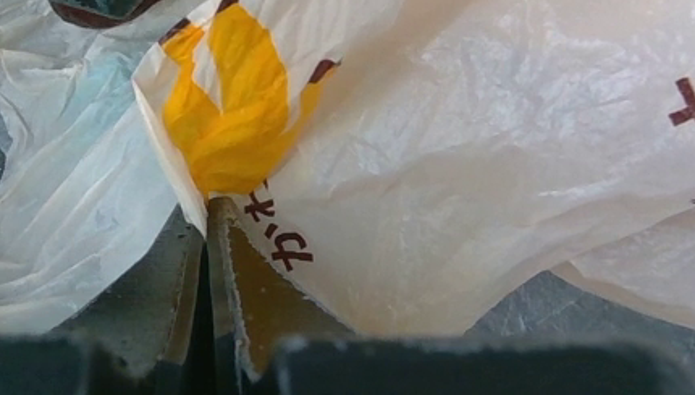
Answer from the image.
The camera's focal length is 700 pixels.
Depth to point <571, 327>, please. Give it in cm. 21.4 cm
How far back from the lens is point <68, 177>, in cm? 18.9 cm
Would you say point <246, 340> or point <603, 7> is farther from the camera? point <603, 7>
How far into the scene is point <513, 208>, counting from the camera, in cm? 14.5 cm
